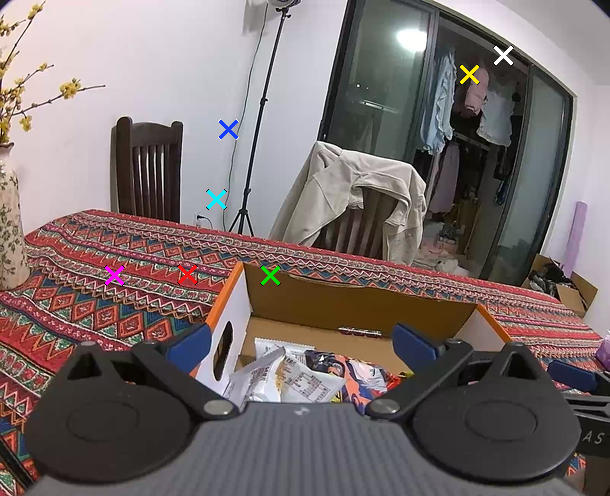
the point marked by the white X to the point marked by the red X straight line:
2.87 m
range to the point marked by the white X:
1.55 m
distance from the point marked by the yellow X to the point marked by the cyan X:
2.56 m
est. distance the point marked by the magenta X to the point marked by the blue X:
1.32 m
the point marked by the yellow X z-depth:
1.97 m
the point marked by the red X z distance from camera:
0.40 m
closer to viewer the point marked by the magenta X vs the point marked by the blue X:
the point marked by the magenta X
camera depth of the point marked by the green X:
0.32 m
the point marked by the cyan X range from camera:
1.55 m
